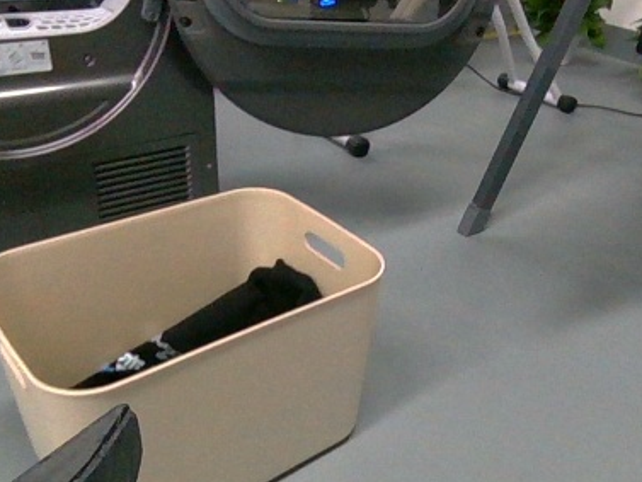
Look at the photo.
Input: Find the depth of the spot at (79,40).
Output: Roughly 0.995 metres.
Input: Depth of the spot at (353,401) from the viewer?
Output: Close to 0.760 metres.
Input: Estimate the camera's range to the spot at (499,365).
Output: Maybe 0.963 metres.
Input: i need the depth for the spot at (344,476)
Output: Looks like 0.760 metres.
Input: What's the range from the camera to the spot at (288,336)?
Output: The spot at (288,336) sits about 0.642 metres away.
